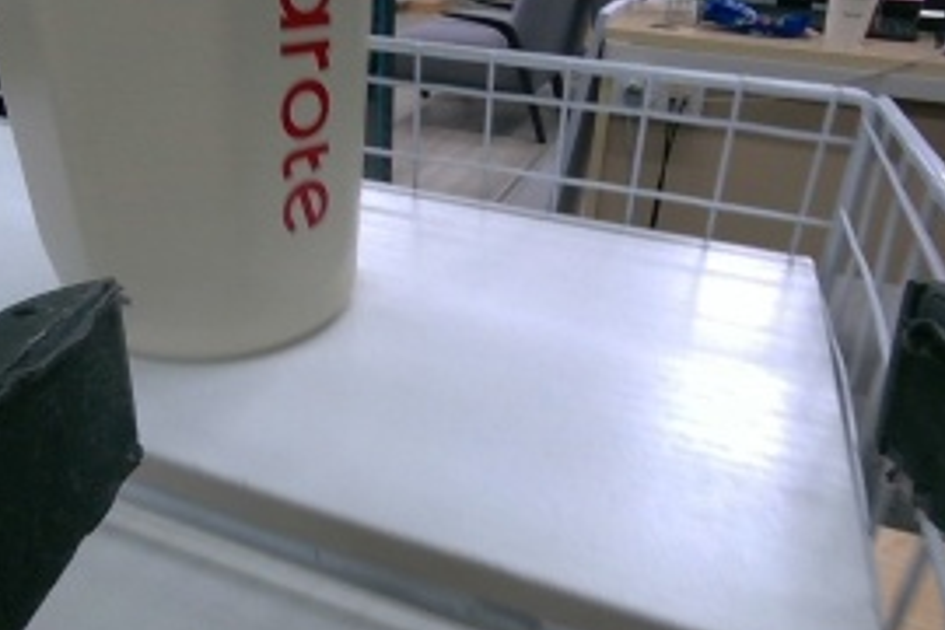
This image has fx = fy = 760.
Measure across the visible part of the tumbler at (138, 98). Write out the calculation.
Real size: about 7.3 cm
Edges: (5, 98), (365, 98)
Size in pixels = 365 - 5 = 360 px
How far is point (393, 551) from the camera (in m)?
0.123
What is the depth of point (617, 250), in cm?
22.8
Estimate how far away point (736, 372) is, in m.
0.169
